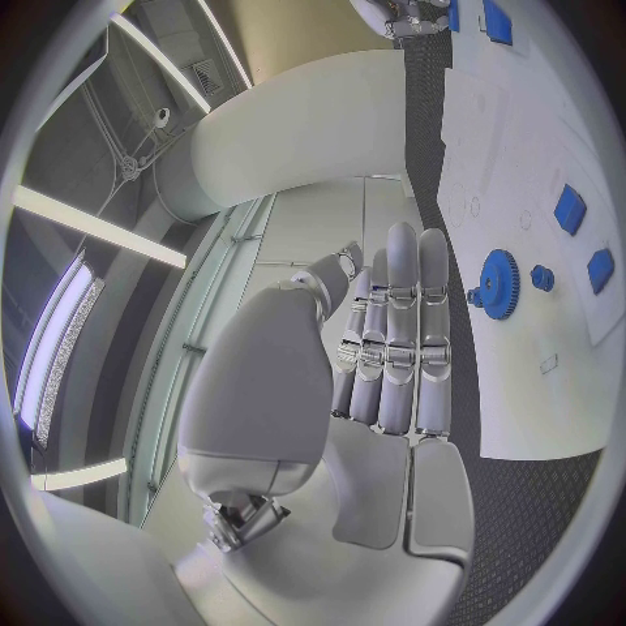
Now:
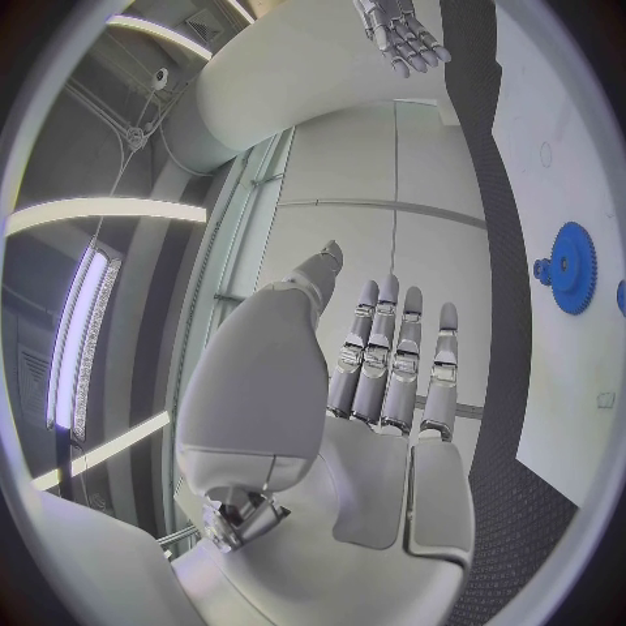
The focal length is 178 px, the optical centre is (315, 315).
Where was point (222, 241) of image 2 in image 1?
[197, 292]
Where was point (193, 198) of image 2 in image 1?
[174, 244]
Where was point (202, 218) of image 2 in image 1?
[181, 264]
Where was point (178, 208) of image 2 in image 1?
[158, 248]
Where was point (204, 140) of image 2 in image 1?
[192, 188]
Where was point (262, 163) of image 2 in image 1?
[243, 223]
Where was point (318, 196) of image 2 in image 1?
[293, 259]
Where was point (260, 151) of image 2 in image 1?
[241, 212]
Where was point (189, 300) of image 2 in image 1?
[158, 344]
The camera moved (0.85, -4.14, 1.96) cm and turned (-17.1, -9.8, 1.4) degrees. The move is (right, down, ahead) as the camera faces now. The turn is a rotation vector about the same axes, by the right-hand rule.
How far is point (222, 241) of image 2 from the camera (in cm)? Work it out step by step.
Same point in image 1: (197, 292)
Lens distortion: too large to triangulate
Depth by eye ≈ 151.3 cm
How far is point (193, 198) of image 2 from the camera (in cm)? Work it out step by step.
Same point in image 1: (174, 244)
Lens distortion: too large to triangulate
Depth by eye ≈ 147.5 cm
